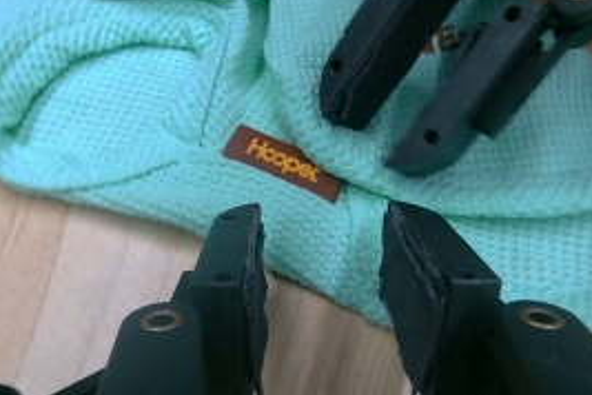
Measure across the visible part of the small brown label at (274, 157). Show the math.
Actual span ≈ 3.0 cm
Edges: (231, 139), (339, 185)
Apparent span = √((339 - 231)² + (185 - 139)²) = 117 px
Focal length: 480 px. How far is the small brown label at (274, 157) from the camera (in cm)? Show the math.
Distance from the camera = focal length · actual span / apparent span = 480 · 3.0 / 117 = 12.3 cm
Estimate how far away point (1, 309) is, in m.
0.111
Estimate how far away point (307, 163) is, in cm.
12.1
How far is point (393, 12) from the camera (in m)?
0.104
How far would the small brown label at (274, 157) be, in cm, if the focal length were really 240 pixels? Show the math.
Distance from the camera = focal length · actual span / apparent span = 240 · 3.0 / 117 = 6.2 cm
